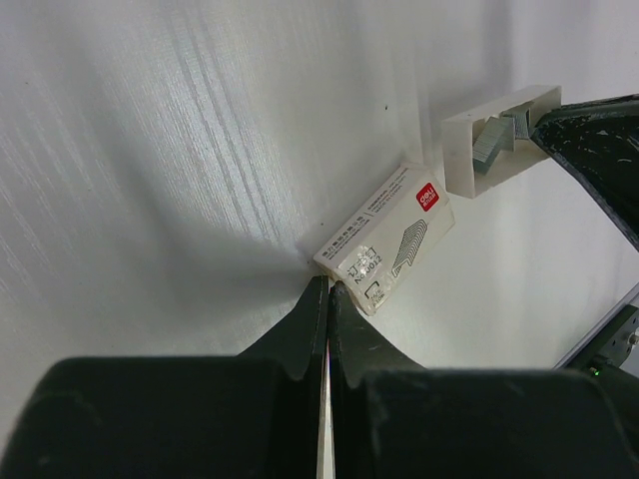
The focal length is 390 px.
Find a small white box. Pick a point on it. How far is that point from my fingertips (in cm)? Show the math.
Where the fingertips would meet: pixel (327, 290), depth ~ 14.9 cm
Small white box: pixel (404, 219), depth ~ 14.3 cm
Forward = object depth - fingertip depth = 14.3 - 14.9 = -0.6 cm
Right of the fingertips ~ 2.8 cm
Down from the fingertips ~ -2.7 cm
Straight-line distance = sqrt(forward**2 + right**2 + down**2) = sqrt((-0.6)**2 + 2.8**2 + (-2.7)**2) = 3.9 cm
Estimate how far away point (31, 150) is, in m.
0.09
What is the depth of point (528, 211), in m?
0.22
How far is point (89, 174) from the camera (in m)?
0.10
